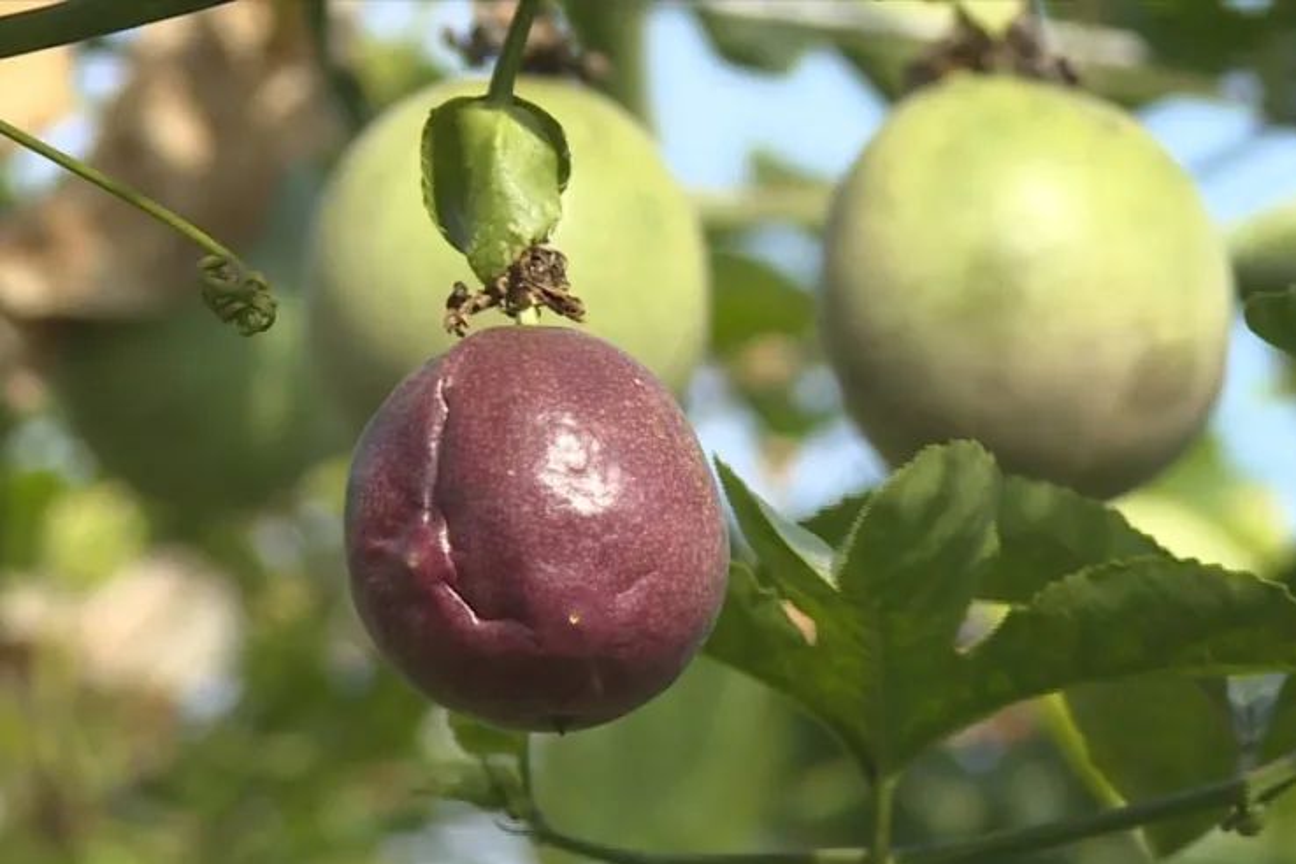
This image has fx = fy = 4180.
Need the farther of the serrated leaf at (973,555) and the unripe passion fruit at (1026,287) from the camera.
I'd go with the unripe passion fruit.

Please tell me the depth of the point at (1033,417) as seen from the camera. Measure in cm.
It's about 65.6 centimeters away.

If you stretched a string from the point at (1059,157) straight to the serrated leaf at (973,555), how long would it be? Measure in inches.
About 6.6 inches apart.

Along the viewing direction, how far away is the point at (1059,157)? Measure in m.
Roughly 0.674 meters from the viewpoint.

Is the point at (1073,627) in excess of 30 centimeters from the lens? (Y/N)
Y.

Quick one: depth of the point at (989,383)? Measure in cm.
The camera is 65.5 centimeters from the point at (989,383).

